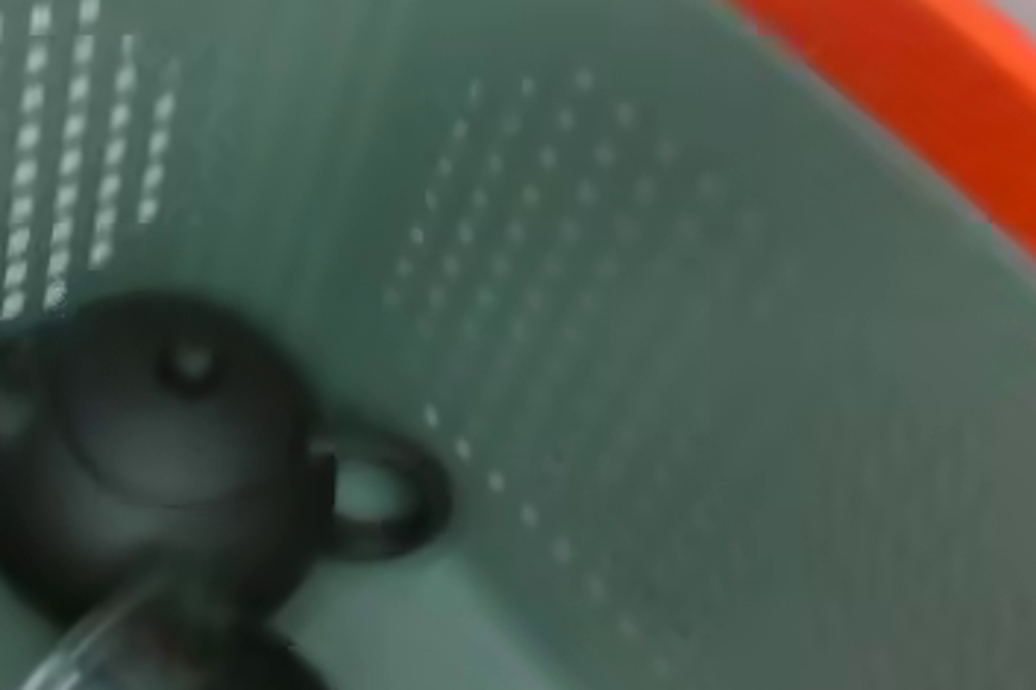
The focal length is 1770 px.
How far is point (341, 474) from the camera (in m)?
0.41
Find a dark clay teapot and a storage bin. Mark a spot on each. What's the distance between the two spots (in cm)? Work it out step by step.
Dark clay teapot: at (139, 433), depth ≈ 35.7 cm
Storage bin: at (412, 30), depth ≈ 36.0 cm
Offset in the image plane ≈ 9.8 cm
Depth offset = 36.0 − 35.7 = 0.3 cm
Total distance = √(offset in the image plane² + depth offset²) = √(9.8² + 0.3²) = 9.8 cm
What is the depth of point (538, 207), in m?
0.35
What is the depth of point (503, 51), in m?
0.34
